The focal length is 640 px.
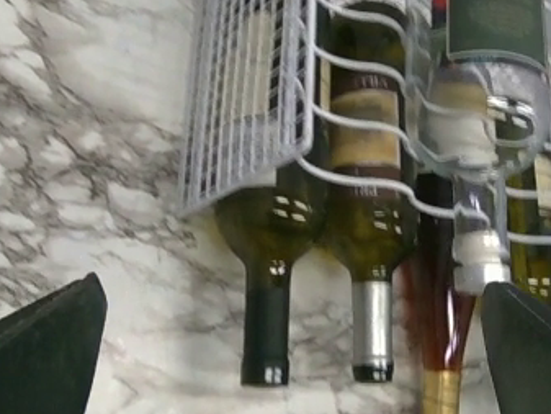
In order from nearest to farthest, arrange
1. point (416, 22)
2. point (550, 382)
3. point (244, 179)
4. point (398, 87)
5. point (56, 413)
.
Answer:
1. point (550, 382)
2. point (56, 413)
3. point (244, 179)
4. point (416, 22)
5. point (398, 87)

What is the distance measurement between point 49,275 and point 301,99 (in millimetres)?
179

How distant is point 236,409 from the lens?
0.423 metres

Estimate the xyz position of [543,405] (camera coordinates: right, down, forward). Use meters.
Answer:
(0.046, 0.034, 0.106)

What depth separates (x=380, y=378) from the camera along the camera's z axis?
43.1cm

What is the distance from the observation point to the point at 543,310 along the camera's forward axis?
0.381 feet

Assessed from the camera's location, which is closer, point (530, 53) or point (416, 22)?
point (530, 53)

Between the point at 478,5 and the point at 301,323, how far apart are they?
249 mm

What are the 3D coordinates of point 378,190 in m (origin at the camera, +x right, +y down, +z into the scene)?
(0.072, -0.011, 0.445)

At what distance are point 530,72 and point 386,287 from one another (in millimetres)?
174

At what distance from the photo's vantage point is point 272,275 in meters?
0.397

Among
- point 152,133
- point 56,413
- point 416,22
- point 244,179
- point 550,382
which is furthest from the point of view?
point 152,133

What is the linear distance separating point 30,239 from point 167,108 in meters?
0.134

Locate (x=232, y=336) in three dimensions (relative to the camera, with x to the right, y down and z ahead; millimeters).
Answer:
(-28, 87, 436)

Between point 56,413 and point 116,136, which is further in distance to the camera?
point 116,136

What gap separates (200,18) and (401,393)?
0.330 meters

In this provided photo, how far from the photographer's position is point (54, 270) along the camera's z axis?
15.04 inches

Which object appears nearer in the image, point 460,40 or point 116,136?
point 460,40

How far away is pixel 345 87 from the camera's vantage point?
0.481 m

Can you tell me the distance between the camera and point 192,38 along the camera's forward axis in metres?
0.482

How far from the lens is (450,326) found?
495 mm

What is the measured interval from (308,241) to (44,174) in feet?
0.544

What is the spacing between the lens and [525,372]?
0.115 metres
